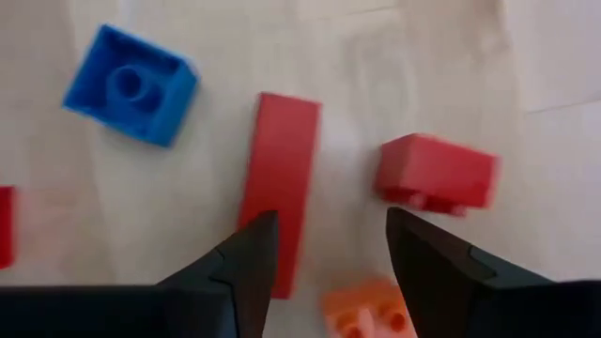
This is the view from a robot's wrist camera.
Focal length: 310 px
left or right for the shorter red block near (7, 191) Left.
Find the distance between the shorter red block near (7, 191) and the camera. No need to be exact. 11 cm.
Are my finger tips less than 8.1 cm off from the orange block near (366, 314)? Yes.
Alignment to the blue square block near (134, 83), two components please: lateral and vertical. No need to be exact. Left by 7 cm and up by 5 cm.
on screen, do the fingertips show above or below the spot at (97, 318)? Above.
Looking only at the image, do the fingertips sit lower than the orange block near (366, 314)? No.
